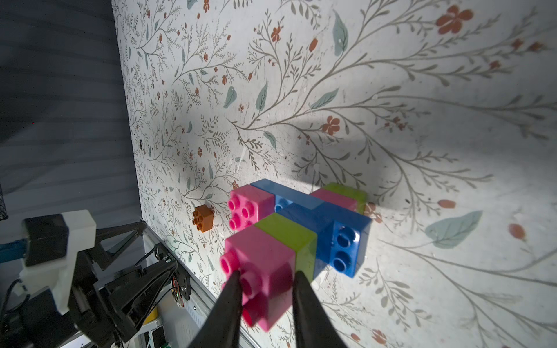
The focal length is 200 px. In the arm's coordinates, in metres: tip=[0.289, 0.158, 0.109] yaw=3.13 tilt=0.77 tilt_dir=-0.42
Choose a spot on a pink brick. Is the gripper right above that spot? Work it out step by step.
Pink brick: pixel (262, 256)
Going straight down, the gripper lands at: (271, 281)
Offset right in the picture ≈ 0.000 m
Offset up in the picture ≈ 0.015 m
Picture right, in the arm's axes = (cos(yaw), sin(yaw)) = (cos(3.13), sin(3.13)) = (-1.000, 0.012)
Picture up, in the arm's axes = (-sin(yaw), cos(yaw)) = (-0.012, -1.000)
Move = offset right * picture right + offset up * picture up = 0.000 * (-1.000, 0.012) + 0.015 * (-0.012, -1.000) = (0.000, -0.015) m
Target = tip + move = (0.289, 0.158) + (0.000, -0.015) = (0.289, 0.143) m
Length of the move = sqrt(0.000^2 + (-0.015)^2) = 0.015 m
Lined up (within 0.02 m)? 0.015 < 0.02, so yes
